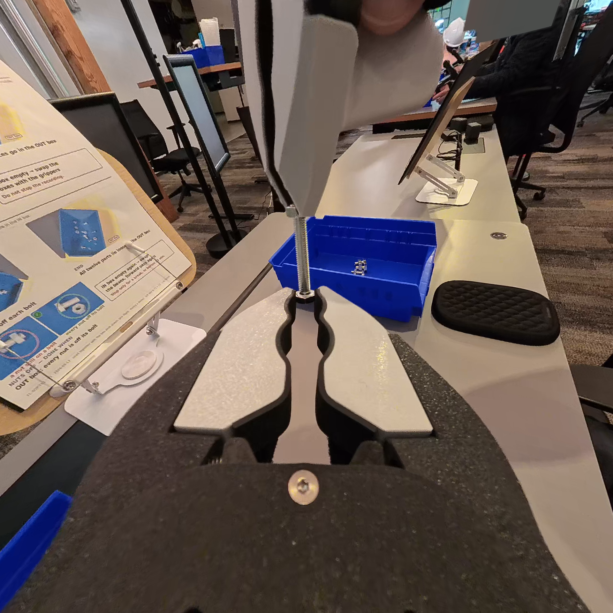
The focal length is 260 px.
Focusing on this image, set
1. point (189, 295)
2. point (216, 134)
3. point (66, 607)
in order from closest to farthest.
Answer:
point (66, 607) → point (189, 295) → point (216, 134)

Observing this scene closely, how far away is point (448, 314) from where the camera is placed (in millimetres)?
451

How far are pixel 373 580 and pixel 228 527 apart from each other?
0.95 inches

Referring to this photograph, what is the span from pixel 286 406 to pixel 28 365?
0.38 metres

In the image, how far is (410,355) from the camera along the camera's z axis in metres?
0.09

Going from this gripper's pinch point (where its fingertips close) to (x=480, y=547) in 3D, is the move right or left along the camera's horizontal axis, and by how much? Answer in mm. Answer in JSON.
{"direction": "right", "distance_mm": 29}

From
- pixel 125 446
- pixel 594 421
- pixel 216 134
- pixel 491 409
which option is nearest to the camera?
pixel 125 446

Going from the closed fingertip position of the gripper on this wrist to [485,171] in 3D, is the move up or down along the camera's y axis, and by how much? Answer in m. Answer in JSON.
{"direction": "up", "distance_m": 0.514}

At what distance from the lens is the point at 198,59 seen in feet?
5.95

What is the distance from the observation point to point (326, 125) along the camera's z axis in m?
0.08

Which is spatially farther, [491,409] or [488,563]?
[491,409]

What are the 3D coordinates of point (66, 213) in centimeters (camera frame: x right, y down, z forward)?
(-30.8, -12.0, 33.0)

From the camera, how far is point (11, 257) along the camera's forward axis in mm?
288

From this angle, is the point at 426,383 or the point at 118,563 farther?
the point at 426,383

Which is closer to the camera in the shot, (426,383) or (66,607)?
(66,607)

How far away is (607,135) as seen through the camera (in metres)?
2.78

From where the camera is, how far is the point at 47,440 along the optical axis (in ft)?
1.34

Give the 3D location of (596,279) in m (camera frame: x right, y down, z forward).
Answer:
(1.576, -0.148, 1.396)

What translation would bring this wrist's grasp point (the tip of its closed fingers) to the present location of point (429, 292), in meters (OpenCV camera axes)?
(0.253, -0.020, 0.383)

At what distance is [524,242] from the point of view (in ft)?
1.96

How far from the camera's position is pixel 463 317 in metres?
0.44

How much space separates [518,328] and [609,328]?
4.275 feet

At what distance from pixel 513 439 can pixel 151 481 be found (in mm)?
412

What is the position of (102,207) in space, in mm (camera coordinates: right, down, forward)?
(-289, -140, 363)

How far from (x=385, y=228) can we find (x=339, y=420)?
57.3 cm

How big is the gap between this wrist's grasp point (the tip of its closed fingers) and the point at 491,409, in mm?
354

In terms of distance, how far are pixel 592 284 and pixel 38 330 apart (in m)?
2.14
